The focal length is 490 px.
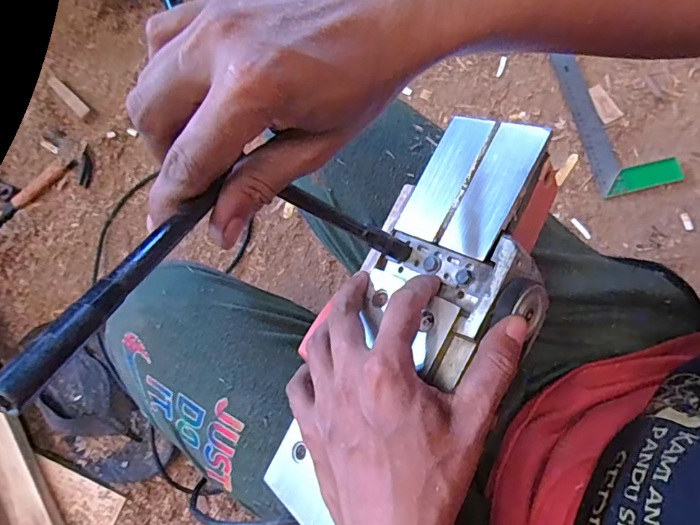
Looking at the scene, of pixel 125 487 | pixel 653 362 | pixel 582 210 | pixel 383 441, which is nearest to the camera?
pixel 383 441

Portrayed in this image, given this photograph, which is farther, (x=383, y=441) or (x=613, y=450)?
(x=613, y=450)

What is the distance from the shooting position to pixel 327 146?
212 mm

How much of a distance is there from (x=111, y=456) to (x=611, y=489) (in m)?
0.640

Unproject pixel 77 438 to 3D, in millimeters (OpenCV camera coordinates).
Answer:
(-384, 247, 684)

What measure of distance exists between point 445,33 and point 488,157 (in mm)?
115

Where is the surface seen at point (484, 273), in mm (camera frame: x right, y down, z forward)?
(81, 7, 291)

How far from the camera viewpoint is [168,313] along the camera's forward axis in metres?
0.381

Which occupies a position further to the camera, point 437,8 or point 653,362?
point 653,362

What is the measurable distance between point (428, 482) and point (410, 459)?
0.013 m

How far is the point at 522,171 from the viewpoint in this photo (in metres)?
0.289

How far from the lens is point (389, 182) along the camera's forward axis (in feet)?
1.260

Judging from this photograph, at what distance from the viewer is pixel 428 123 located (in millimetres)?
414

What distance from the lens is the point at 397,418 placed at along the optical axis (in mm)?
237

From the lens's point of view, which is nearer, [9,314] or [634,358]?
[634,358]

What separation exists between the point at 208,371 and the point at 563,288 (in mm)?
280

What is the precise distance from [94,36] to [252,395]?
0.861m

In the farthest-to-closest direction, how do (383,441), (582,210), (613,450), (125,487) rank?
1. (582,210)
2. (125,487)
3. (613,450)
4. (383,441)

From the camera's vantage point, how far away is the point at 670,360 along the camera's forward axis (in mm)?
364

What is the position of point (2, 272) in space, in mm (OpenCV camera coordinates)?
(-554, 15, 773)

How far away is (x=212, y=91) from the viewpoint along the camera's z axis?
0.581ft

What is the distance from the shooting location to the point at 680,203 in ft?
2.506

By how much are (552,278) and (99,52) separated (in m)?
0.904
